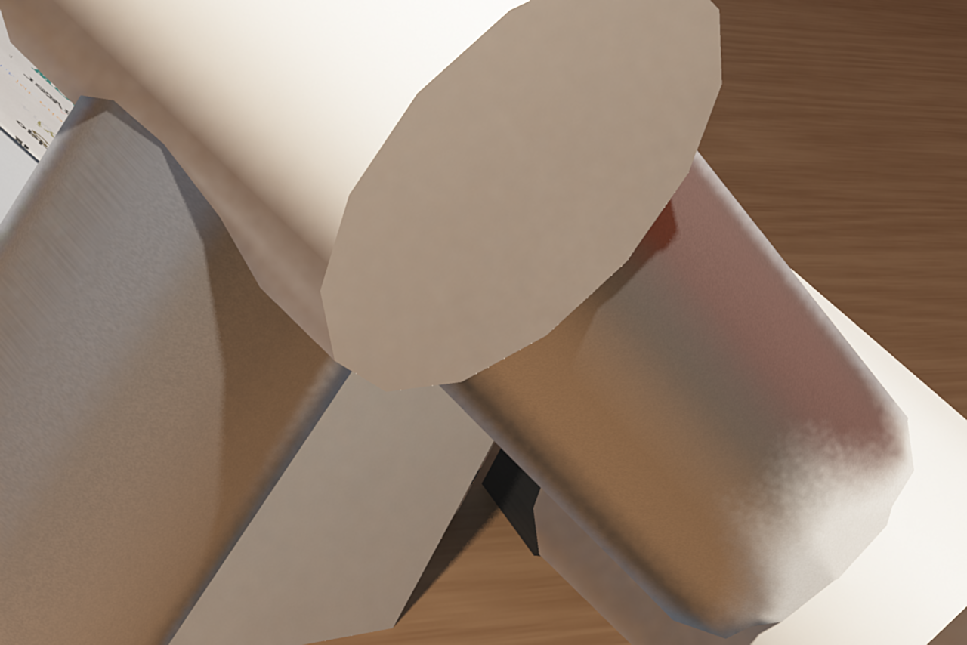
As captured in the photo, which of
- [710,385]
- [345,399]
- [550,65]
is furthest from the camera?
[345,399]

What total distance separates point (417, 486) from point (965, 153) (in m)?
0.882

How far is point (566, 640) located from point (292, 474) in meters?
0.209

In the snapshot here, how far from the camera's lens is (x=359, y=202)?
1.964ft

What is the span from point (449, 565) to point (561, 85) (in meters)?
0.719

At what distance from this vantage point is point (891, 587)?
2.546 feet

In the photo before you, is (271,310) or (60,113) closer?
(271,310)

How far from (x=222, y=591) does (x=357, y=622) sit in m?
0.093

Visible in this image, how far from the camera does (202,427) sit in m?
0.650

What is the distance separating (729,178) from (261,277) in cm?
119.0

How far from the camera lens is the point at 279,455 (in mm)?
670

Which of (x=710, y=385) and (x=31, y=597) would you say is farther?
(x=710, y=385)

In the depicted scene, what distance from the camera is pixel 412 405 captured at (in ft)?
3.842

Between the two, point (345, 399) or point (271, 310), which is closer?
point (271, 310)

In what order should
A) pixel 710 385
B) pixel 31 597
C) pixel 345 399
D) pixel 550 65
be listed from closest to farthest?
pixel 550 65
pixel 31 597
pixel 710 385
pixel 345 399

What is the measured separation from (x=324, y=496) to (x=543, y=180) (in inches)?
21.50

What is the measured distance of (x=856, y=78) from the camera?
2.040 meters

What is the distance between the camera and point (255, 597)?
1183 mm

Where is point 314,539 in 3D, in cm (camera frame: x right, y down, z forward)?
(-6.2, 7.9, 118.5)

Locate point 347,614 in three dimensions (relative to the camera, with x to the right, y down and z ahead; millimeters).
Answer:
(-52, 111, 1235)

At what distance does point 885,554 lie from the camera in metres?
0.780

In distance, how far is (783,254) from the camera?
175.1 cm

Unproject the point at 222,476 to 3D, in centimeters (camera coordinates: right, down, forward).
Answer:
(-5.3, 3.1, 66.0)
